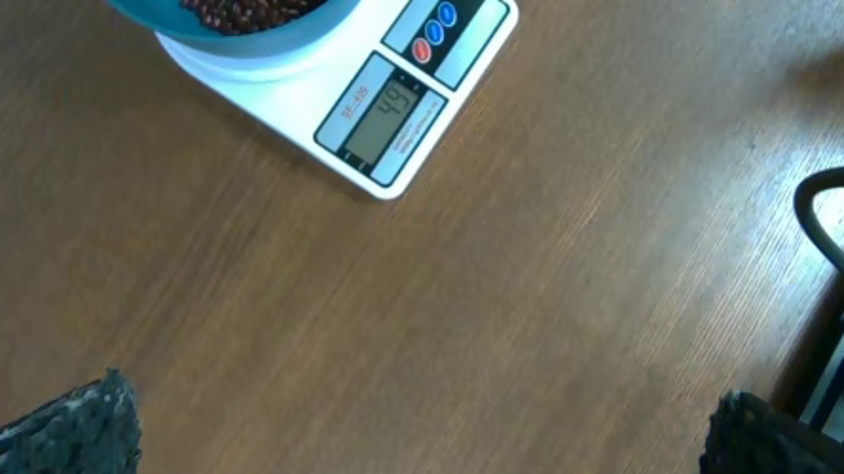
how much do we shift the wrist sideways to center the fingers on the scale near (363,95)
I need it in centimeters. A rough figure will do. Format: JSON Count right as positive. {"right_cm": -4}
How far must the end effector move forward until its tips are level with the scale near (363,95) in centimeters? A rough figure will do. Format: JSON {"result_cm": 30}
